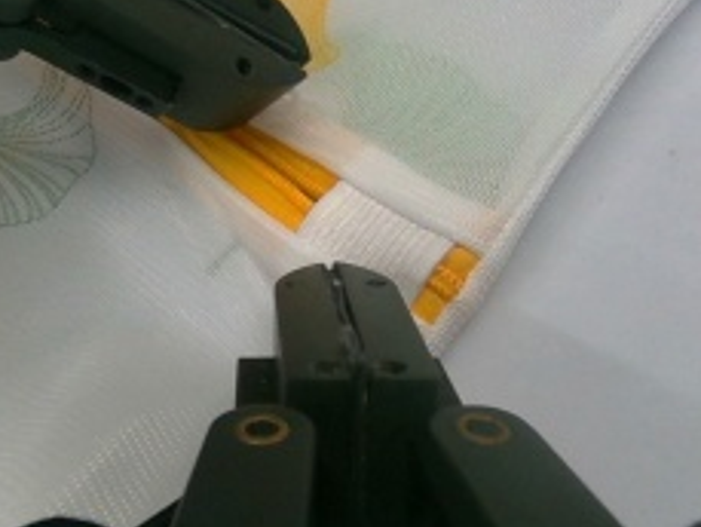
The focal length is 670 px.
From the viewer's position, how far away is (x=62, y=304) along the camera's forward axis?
12.0cm

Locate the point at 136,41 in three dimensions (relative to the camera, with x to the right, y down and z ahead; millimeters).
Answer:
(-32, -34, 98)

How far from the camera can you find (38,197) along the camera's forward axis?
0.130 meters

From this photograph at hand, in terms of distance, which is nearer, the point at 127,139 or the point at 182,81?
the point at 182,81

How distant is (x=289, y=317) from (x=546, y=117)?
6.2 centimetres

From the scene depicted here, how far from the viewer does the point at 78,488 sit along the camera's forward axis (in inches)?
3.85

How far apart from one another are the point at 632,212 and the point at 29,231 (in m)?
0.109

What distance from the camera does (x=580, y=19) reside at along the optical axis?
0.122 metres

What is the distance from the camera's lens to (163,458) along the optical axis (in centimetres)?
9.7

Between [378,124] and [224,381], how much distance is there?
5.4 cm

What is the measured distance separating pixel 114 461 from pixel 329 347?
0.159ft

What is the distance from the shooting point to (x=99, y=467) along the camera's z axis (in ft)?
0.323

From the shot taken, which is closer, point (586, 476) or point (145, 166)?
point (586, 476)

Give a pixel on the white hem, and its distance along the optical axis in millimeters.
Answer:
(378, 231), 112 millimeters

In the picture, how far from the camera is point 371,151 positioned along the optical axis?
12.0 cm

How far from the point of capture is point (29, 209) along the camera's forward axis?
0.129 meters

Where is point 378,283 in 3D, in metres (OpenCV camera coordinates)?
(0.003, 0.003, 0.089)

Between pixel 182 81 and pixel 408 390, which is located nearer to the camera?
pixel 408 390
